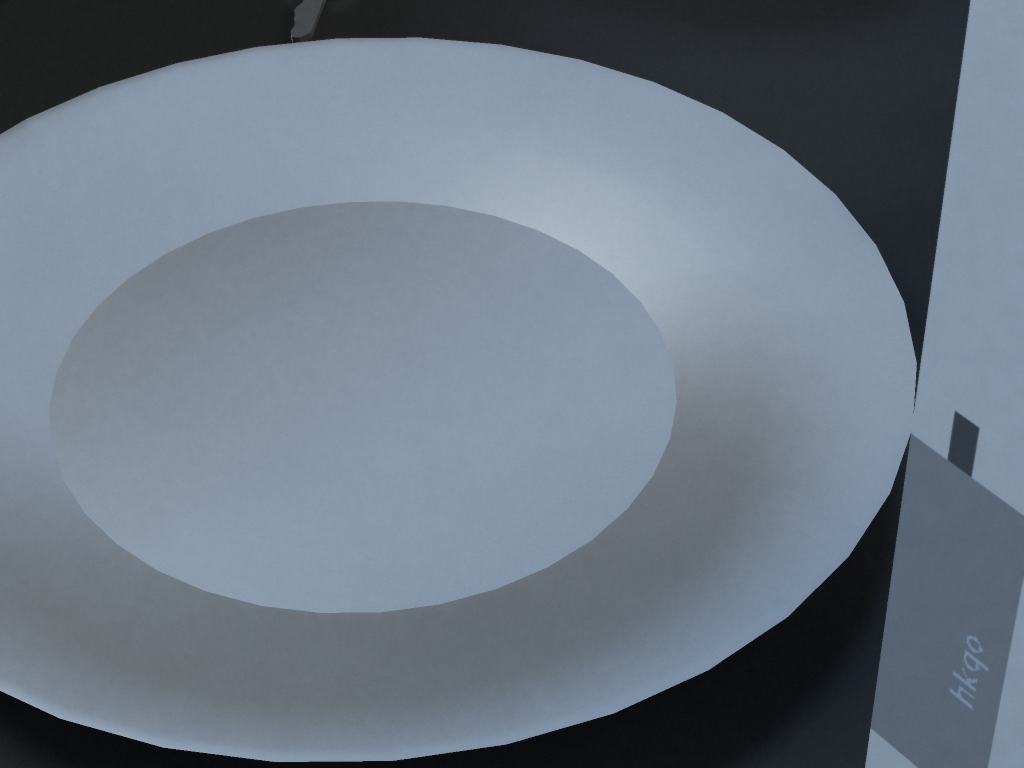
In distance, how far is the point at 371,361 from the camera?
0.57 m

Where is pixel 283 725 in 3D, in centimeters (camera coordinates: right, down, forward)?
(-4.4, 6.6, 46.4)

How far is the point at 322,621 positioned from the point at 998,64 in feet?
0.93

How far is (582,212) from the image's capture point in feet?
1.98

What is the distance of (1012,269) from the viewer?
254mm

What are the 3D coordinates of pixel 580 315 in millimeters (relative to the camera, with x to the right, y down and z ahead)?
(16, -16, 578)

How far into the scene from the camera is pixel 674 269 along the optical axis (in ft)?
1.92

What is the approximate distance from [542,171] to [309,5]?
0.11 m

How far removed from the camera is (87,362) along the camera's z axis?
22.29 inches

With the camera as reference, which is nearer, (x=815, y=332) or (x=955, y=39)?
(x=815, y=332)

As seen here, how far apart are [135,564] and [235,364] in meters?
0.07

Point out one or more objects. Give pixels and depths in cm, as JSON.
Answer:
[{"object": "plate", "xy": [418, 397], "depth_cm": 55.6}]

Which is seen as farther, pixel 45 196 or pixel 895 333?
pixel 45 196

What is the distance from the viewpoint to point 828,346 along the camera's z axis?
0.55 m

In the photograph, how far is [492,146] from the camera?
0.62 metres

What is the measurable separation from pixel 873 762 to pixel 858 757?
0.17m

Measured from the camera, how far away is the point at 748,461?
529 mm

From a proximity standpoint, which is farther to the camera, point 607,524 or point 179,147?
point 179,147
